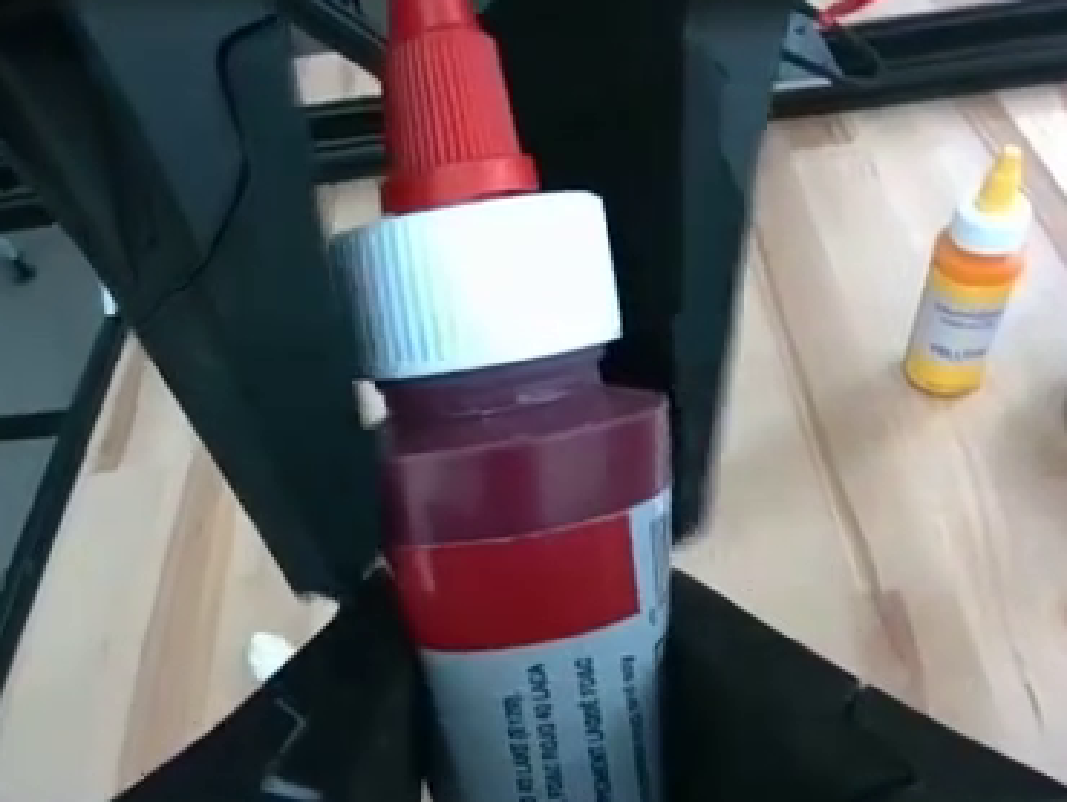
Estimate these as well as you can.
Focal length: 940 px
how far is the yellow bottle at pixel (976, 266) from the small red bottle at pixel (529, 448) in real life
My estimate is 37.1 centimetres.
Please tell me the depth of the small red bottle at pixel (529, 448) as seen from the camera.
The camera is 7.9 centimetres from the small red bottle at pixel (529, 448).
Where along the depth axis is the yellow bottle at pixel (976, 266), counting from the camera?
It's roughly 38.0 centimetres from the lens.
